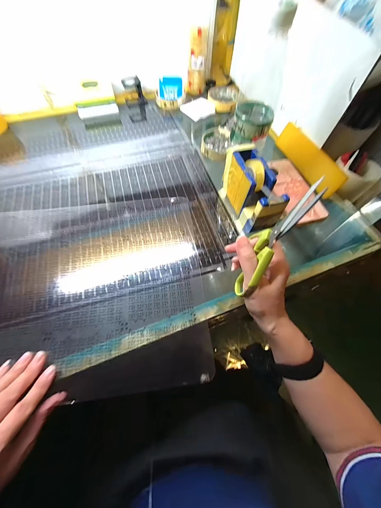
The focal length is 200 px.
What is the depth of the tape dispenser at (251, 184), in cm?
33.6
